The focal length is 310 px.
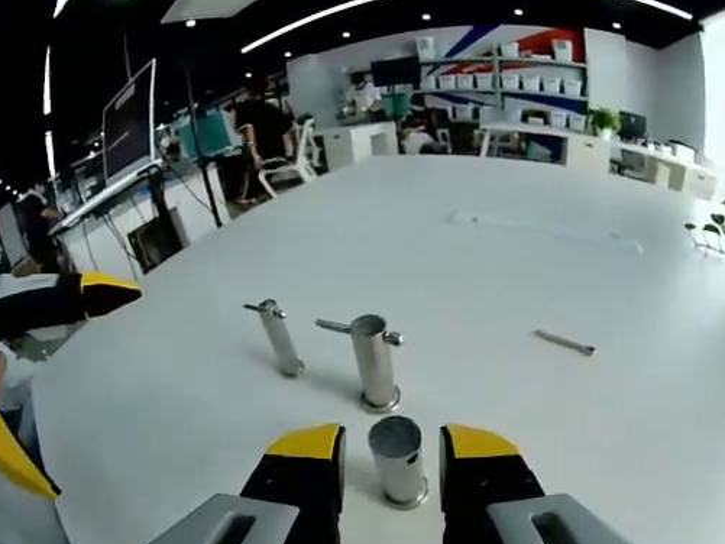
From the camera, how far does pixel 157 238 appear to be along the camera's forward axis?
197.4 centimetres

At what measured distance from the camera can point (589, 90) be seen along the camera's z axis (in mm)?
3237

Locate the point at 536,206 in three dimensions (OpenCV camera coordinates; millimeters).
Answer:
(299, -119, 462)

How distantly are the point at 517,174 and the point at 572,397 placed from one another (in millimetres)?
659

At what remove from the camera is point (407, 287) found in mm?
299

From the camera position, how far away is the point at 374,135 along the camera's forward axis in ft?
11.934

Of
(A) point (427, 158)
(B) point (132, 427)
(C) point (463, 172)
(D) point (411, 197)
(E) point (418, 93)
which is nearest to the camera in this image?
(B) point (132, 427)

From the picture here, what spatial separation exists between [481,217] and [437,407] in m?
0.337

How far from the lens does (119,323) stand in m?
0.320

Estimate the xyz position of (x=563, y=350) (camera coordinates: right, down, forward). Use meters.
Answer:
(0.153, 0.059, 0.192)

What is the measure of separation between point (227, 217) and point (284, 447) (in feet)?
7.546

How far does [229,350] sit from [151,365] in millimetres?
95

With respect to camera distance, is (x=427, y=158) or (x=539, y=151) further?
(x=539, y=151)

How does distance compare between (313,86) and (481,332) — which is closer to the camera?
(481,332)

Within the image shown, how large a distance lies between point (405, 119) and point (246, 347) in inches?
175.18

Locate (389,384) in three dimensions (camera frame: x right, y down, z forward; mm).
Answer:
(16, 66, 171)

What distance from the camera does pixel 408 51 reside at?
4.533 meters

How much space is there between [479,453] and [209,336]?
27.3cm

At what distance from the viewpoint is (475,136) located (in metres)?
3.884

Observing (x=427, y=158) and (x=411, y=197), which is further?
(x=427, y=158)

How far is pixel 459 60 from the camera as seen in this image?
166.26 inches

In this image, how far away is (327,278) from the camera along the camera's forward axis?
13.26 inches

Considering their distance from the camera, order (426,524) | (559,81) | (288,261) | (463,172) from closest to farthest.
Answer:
(426,524) < (288,261) < (463,172) < (559,81)
